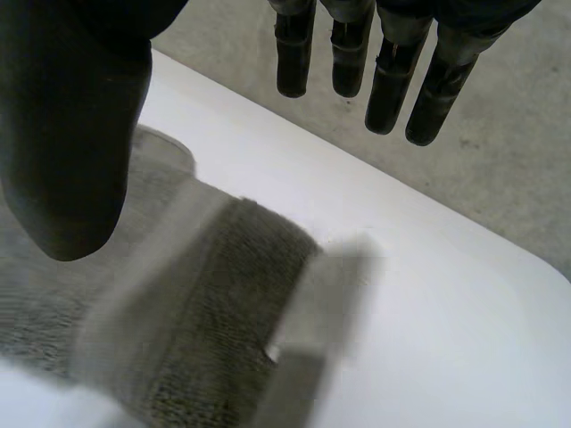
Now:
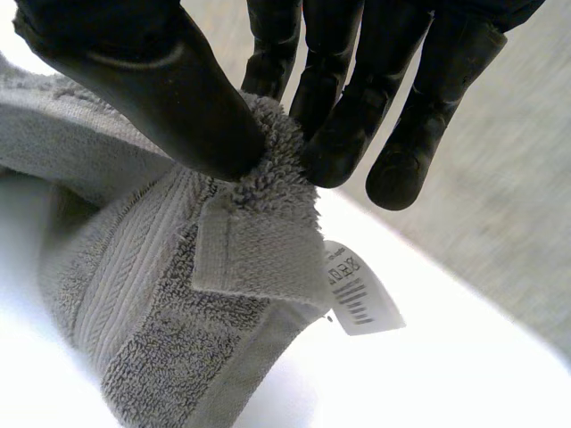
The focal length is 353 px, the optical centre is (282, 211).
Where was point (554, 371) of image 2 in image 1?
[547, 276]
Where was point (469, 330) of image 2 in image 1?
[466, 246]
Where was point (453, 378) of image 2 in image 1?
[468, 289]
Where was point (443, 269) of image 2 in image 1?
[424, 195]
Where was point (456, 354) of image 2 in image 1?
[462, 267]
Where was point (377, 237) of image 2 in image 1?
[353, 169]
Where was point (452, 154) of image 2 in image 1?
[422, 66]
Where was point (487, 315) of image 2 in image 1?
[476, 232]
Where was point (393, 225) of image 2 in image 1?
[366, 156]
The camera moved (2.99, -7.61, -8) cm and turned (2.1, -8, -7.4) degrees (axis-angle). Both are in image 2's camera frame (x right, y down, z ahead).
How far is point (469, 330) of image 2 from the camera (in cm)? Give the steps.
In image 1: (466, 246)
Lens distortion: small
Corrected for the turn = (466, 246) rotated by (-2.1, 8, 7.4) degrees = (528, 292)
Parallax in x = 528 − 469 = 59 px
Pixels from centre = 528 − 282 = 246 px
Depth = (focal length × move right − pixels from centre × move ahead) ÷ parallax = (353 × 2.99 − 246 × (-8)) ÷ 59 = (1055.47 − (-1968)) ÷ 59 = 3023.47 ÷ 59 = 51.2 cm
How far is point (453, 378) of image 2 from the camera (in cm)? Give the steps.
In image 1: (468, 289)
Lens distortion: small
Corrected for the turn = (468, 289) rotated by (-2.1, 8, 7.4) degrees = (525, 339)
Parallax in x = 525 − 453 = 72 px
Pixels from centre = 525 − 282 = 243 px
Depth = (focal length × move right − pixels from centre × move ahead) ÷ parallax = (353 × 2.99 − 243 × (-8)) ÷ 72 = (1055.47 − (-1944)) ÷ 72 = 2999.47 ÷ 72 = 41.7 cm
